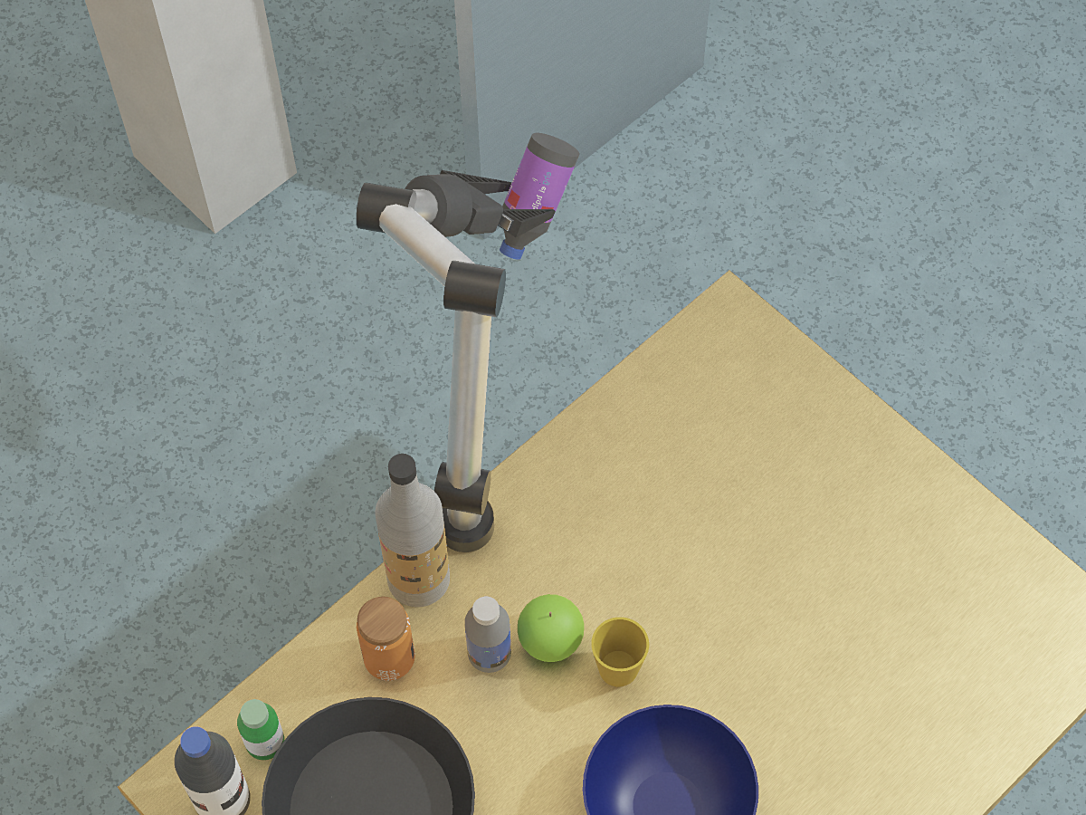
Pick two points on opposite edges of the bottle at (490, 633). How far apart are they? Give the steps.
True size ≈ 5.0 cm
Endpoints: (466, 636), (510, 632)
Apparent size = √((510 − 466)² + (636 − 632)²) = 44 px
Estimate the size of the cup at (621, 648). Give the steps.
True size ≈ 7.5 cm
Endpoints: (611, 619), (632, 680)
Apparent size = √((632 − 611)² + (680 − 619)²) = 65 px
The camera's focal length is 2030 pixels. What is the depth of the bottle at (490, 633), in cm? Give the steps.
Depth = focal length × true size ÷ apparent size = 2030 × 5.0 ÷ 44 = 230.7 cm
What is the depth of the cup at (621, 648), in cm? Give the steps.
Depth = focal length × true size ÷ apparent size = 2030 × 7.5 ÷ 65 = 234.2 cm
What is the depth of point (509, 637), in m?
2.353
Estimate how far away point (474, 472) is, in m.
2.352
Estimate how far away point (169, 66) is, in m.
3.011
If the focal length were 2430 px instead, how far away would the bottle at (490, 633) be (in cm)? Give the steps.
Depth = focal length × true size ÷ apparent size = 2430 × 5.0 ÷ 44 = 276.1 cm
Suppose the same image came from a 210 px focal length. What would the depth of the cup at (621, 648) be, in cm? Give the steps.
Depth = focal length × true size ÷ apparent size = 210 × 7.5 ÷ 65 = 24.2 cm
